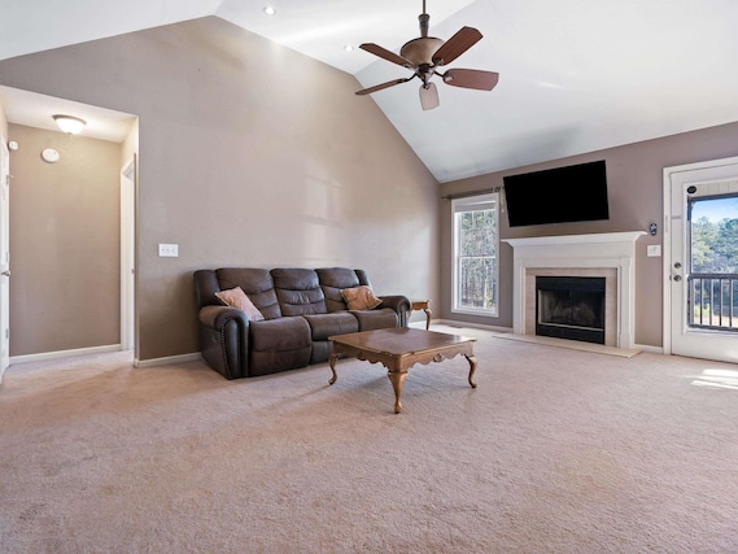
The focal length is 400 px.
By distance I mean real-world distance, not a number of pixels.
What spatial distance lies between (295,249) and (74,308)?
2413mm

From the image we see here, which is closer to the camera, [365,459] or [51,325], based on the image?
[365,459]

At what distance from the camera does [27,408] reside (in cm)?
282

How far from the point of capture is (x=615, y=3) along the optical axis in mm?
3349

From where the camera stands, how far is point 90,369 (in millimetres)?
3899

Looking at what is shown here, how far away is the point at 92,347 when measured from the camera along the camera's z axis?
4.61 m

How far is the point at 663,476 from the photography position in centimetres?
181

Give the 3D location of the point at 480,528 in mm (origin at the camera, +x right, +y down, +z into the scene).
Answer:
(416, 933, 1477)

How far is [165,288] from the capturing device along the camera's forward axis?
4107 millimetres

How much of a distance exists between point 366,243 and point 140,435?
12.8ft

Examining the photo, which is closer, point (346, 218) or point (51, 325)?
point (51, 325)

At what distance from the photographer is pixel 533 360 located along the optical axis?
163 inches

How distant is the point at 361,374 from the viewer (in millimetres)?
3636

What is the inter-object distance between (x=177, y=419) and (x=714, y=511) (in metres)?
2.79

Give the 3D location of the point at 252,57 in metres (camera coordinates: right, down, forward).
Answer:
(-1.31, -2.48, 4.61)

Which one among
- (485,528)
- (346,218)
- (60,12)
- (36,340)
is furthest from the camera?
(346,218)

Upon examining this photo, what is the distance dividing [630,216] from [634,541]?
4303 mm

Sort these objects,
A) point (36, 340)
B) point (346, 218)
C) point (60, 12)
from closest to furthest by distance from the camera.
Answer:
point (60, 12), point (36, 340), point (346, 218)

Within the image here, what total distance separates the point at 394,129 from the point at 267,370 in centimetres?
421

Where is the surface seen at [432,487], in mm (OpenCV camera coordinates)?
(283, 925, 1764)

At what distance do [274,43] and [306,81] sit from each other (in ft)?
1.75

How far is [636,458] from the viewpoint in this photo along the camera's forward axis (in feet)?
6.50
